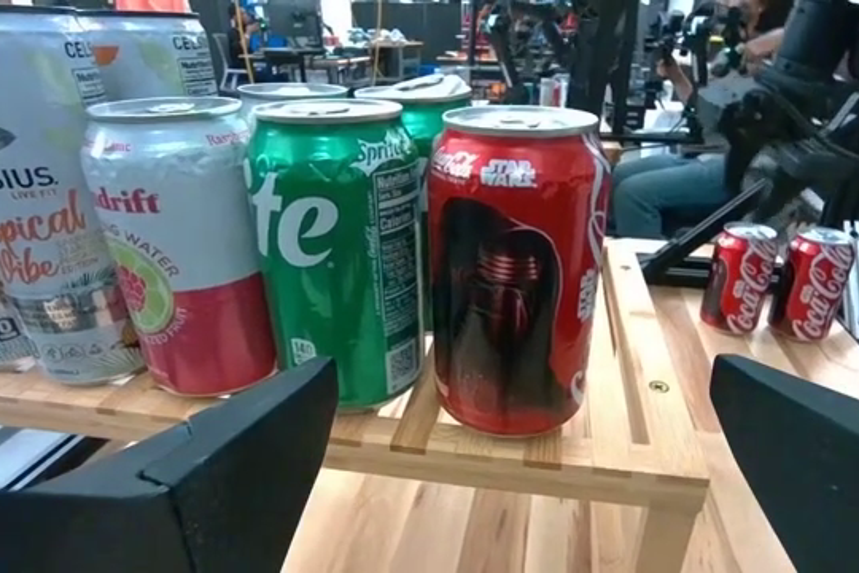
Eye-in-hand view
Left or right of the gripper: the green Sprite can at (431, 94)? Confirmed: left.
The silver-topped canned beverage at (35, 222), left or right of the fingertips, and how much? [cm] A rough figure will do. Around 19 centimeters left.
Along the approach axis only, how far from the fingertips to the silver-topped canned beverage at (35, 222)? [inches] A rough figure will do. 4 inches or so.
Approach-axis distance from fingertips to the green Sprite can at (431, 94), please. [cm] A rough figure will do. Approx. 15 centimeters.
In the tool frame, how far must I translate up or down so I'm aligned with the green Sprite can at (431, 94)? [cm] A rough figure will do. It's 6 centimeters up.
